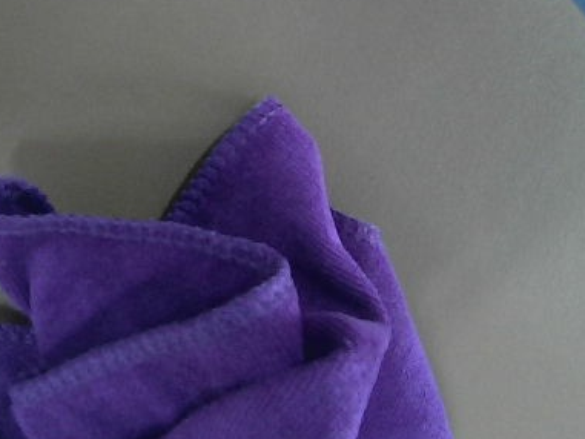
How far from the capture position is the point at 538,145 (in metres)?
0.227

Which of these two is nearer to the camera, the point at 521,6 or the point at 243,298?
the point at 243,298

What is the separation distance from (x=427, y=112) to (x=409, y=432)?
9.3cm

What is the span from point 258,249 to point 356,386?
0.039 metres

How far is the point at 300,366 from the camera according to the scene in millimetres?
169

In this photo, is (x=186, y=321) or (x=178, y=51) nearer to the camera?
(x=186, y=321)

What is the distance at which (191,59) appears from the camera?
0.649 feet

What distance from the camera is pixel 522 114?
224 mm

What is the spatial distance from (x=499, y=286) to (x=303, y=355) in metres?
0.092

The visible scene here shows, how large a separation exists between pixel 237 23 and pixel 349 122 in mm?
44

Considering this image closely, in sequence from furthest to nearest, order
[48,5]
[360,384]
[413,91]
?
[413,91], [48,5], [360,384]

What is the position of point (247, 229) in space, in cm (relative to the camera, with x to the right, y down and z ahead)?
(-1.2, 0.3, 19.8)

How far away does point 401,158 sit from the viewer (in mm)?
219

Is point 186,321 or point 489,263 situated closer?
point 186,321

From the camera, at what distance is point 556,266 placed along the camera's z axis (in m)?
0.240

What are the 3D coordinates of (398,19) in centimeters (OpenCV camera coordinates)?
(3.1, -5.8, 20.8)

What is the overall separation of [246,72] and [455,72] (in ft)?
0.206

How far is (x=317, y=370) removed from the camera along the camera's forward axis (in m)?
0.164

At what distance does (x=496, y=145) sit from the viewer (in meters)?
0.224

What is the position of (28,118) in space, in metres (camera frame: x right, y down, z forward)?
(-0.074, -0.028, 0.192)

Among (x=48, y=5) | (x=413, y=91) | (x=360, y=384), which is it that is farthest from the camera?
(x=413, y=91)

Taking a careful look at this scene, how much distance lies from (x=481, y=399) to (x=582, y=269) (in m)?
0.054

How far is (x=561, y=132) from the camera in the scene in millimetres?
228
